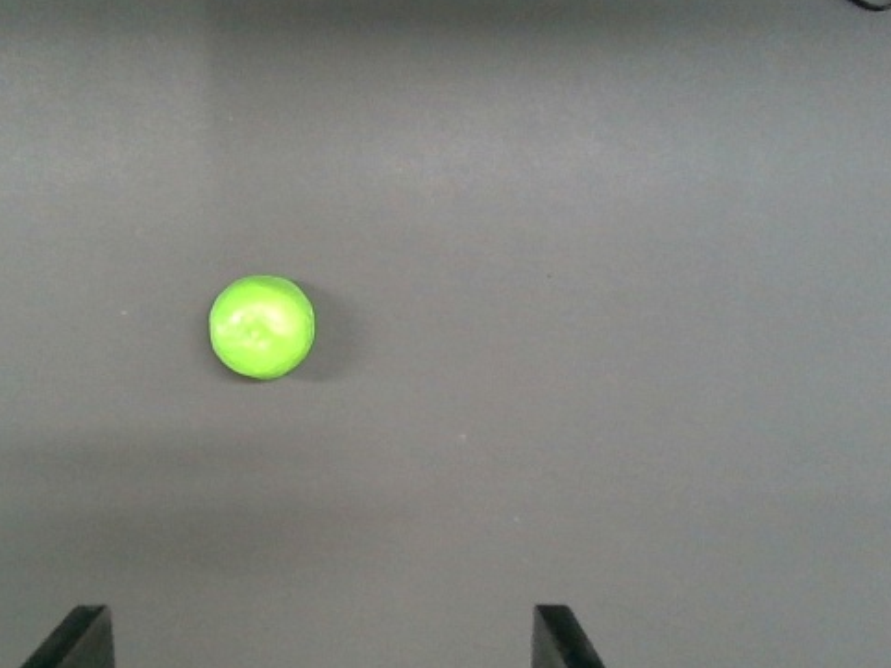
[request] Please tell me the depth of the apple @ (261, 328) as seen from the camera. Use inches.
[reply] 19.9 in
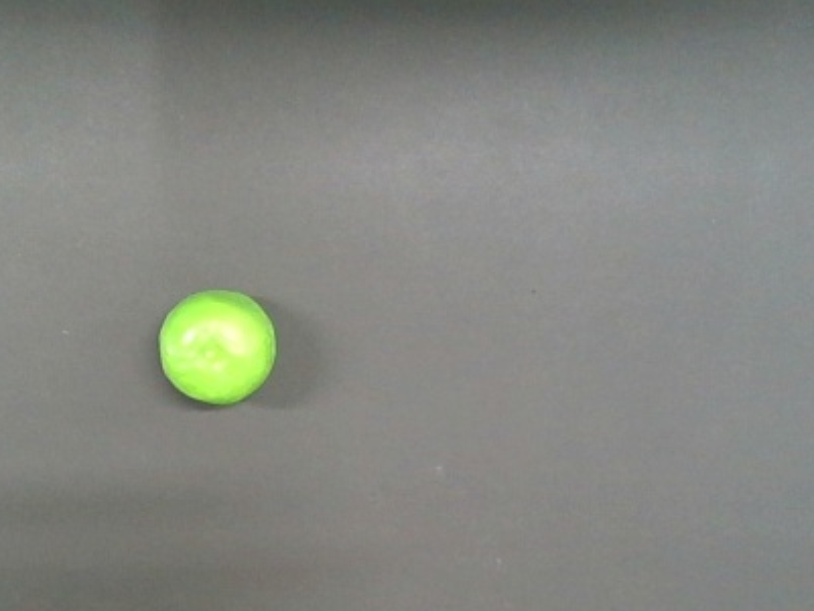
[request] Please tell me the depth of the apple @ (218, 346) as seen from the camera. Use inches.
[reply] 19.8 in
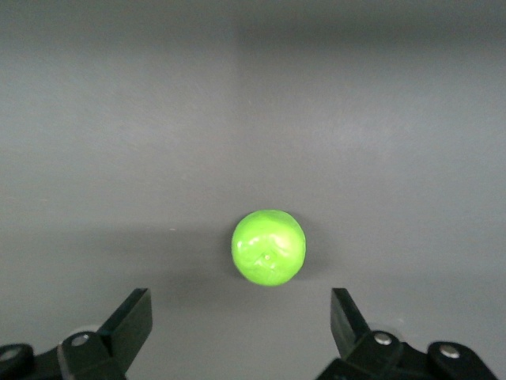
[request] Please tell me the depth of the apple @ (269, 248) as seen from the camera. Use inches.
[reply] 11.3 in
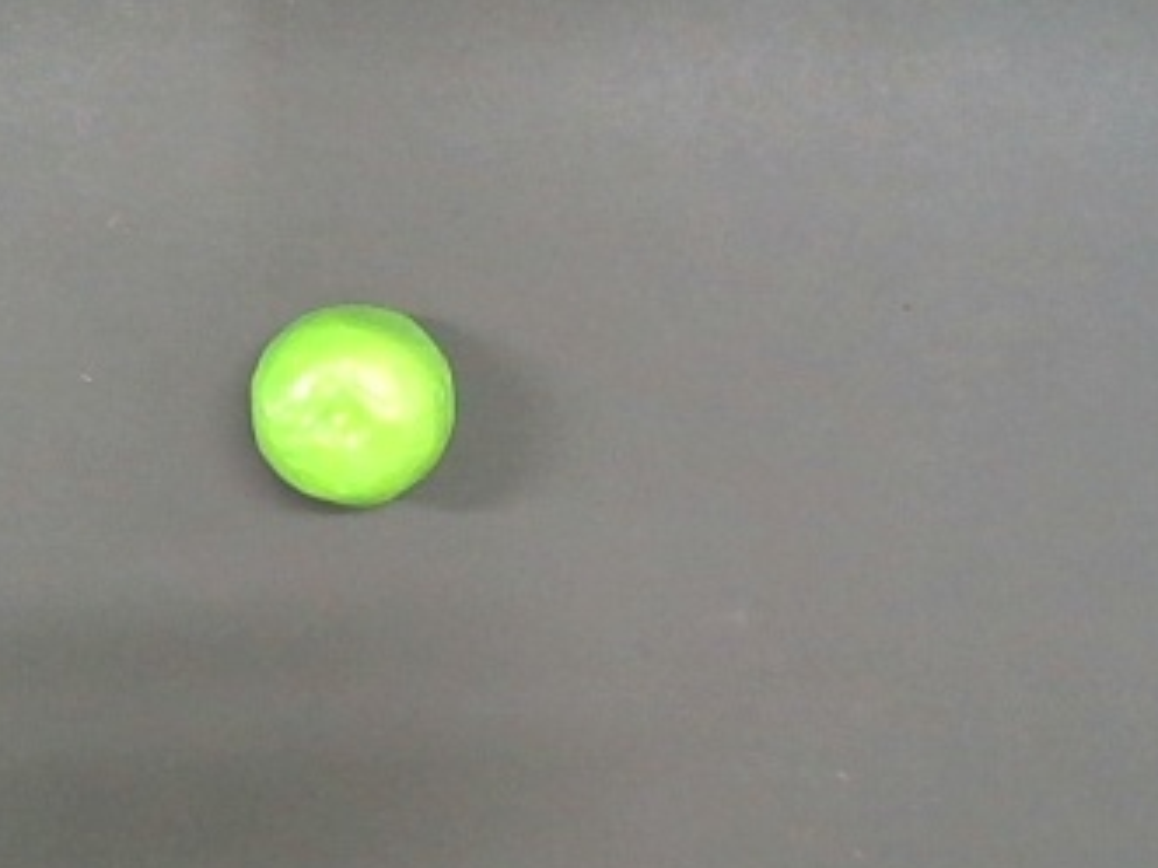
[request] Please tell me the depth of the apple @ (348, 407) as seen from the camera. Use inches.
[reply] 19.4 in
